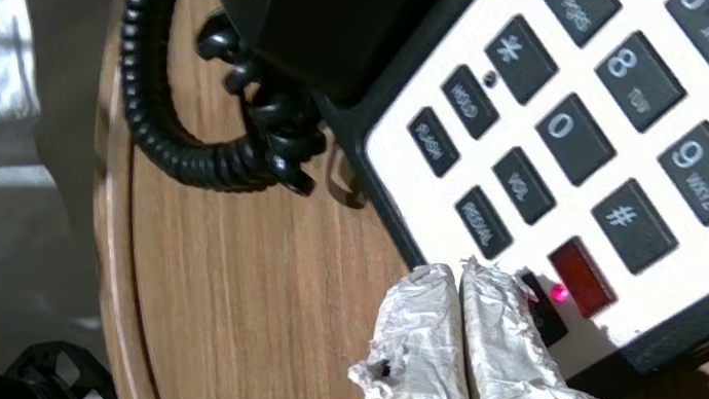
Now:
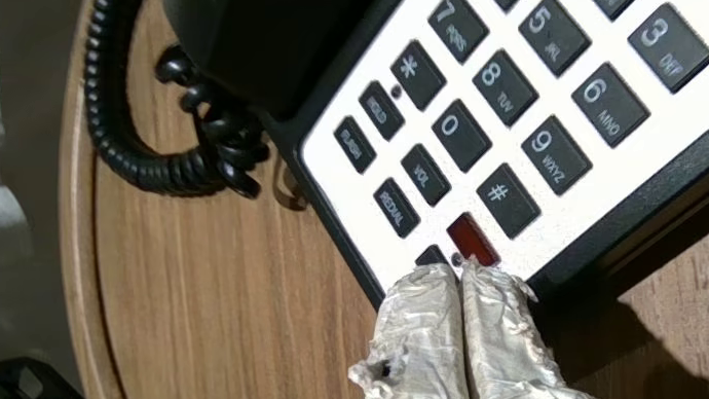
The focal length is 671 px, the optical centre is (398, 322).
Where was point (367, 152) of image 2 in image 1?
[449, 153]
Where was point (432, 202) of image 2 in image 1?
[530, 219]
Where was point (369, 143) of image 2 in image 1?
[452, 141]
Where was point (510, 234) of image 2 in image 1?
[632, 269]
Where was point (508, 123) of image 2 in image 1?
[641, 128]
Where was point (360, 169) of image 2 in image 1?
[439, 172]
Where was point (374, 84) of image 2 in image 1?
[462, 69]
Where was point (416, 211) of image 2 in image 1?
[509, 229]
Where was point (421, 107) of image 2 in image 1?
[523, 100]
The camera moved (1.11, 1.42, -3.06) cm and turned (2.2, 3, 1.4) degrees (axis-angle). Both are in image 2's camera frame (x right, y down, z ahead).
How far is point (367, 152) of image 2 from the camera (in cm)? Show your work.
In image 1: (449, 153)
Lens distortion: small
Without the rotation = (449, 153) rotated by (-2.2, -3, -1.4) degrees = (410, 180)
Parallax in x = 410 - 367 = 43 px
Pixels from centre = 410 - 398 = 12 px
Depth = (focal length × move right - pixels from centre × move ahead) / parallax = (671 × 1.11 - 12 × (-3.06)) / 43 = (744.81 - (-36.72)) / 43 = 781.53 / 43 = 18.2 cm
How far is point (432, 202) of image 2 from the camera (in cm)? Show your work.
In image 1: (530, 219)
Lens distortion: small
Without the rotation = (530, 219) rotated by (-2.2, -3, -1.4) degrees = (491, 243)
Parallax in x = 491 - 432 = 59 px
Pixels from centre = 491 - 398 = 93 px
Depth = (focal length × move right - pixels from centre × move ahead) / parallax = (671 × 1.11 - 93 × (-3.06)) / 59 = (744.81 - (-284.58)) / 59 = 1029.39 / 59 = 17.4 cm
